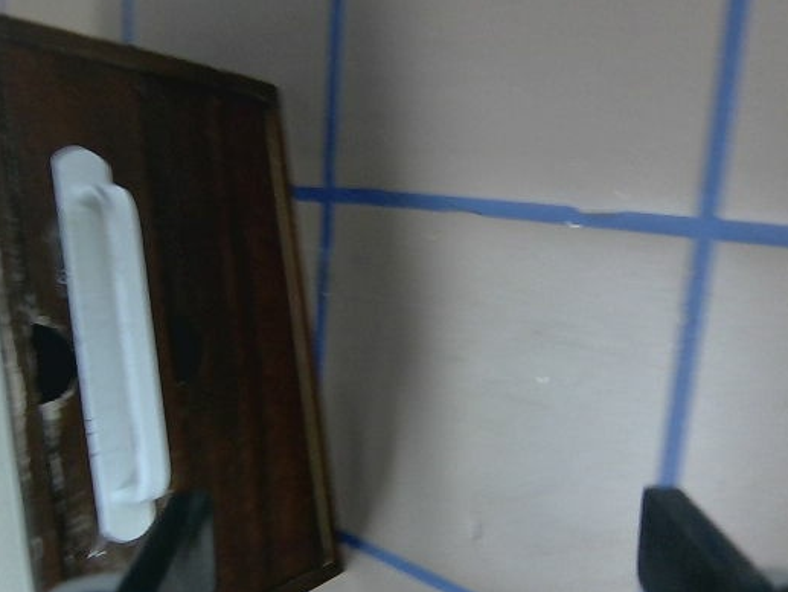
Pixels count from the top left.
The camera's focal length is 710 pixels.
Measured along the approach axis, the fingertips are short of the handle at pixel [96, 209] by 21.6 cm.
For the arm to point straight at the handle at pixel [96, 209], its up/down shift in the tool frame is 5.4 cm up.
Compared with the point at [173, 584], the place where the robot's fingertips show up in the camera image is higher.
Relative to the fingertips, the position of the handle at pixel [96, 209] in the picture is higher.
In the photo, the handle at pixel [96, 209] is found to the left of the gripper.
